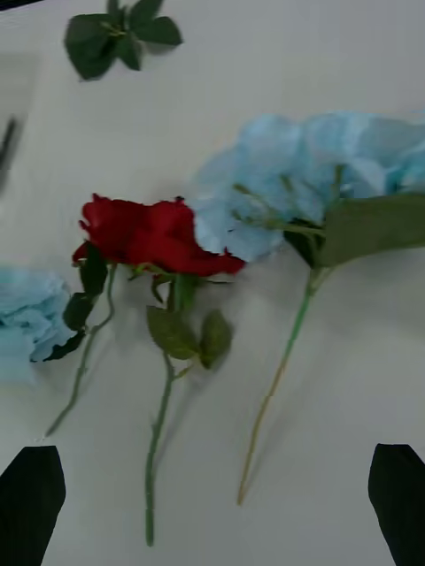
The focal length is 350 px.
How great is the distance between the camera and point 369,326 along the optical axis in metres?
0.234

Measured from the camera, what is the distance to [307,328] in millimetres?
258

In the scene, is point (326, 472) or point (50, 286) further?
point (50, 286)

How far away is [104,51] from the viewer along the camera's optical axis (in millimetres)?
460

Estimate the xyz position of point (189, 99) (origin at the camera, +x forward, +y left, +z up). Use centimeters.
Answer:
(36.5, 1.9, 19.5)

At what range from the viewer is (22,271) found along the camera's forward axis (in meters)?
0.411

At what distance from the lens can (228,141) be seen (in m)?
0.328

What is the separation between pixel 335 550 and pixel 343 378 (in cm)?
11.1

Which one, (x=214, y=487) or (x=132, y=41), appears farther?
(x=132, y=41)

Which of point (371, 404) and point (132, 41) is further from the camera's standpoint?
point (132, 41)

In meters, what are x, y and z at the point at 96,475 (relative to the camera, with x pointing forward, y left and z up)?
(0.368, 0.118, -0.204)

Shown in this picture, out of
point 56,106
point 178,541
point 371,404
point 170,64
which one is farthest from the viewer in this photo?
point 56,106

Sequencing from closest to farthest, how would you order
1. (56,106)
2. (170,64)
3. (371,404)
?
1. (371,404)
2. (170,64)
3. (56,106)

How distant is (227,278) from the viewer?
0.305 meters

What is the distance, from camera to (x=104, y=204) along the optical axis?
0.312m

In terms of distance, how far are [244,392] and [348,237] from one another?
149 mm

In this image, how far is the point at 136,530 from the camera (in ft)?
1.070

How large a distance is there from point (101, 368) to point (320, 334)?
0.813 ft

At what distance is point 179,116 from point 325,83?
0.516ft

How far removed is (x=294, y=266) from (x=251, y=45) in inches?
8.76

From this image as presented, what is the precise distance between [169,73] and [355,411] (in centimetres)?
38.8

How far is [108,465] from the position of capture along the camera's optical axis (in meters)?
0.360

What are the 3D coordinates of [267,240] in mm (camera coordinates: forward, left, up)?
(254, -44, 32)
